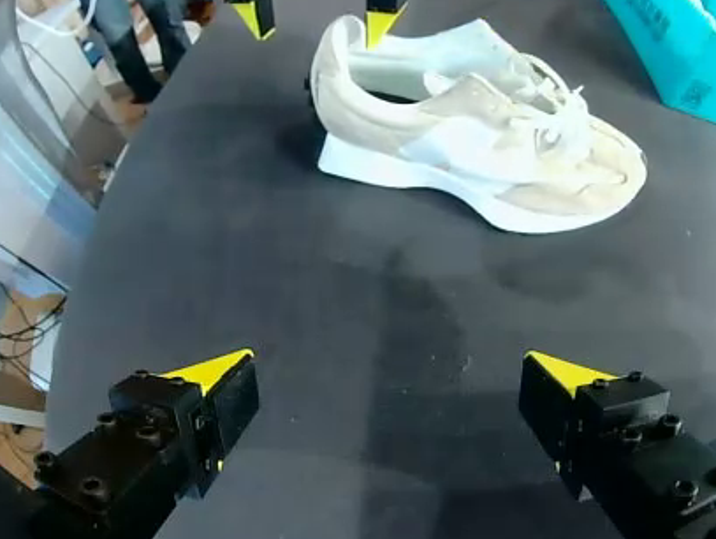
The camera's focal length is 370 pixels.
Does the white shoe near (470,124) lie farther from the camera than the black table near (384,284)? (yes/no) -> no
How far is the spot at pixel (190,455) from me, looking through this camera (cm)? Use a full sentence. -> The spot at pixel (190,455) appears at a camera distance of 7.0 cm.
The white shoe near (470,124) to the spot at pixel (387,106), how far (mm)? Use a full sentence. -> The vector from the white shoe near (470,124) to the spot at pixel (387,106) has a length of 56 mm.
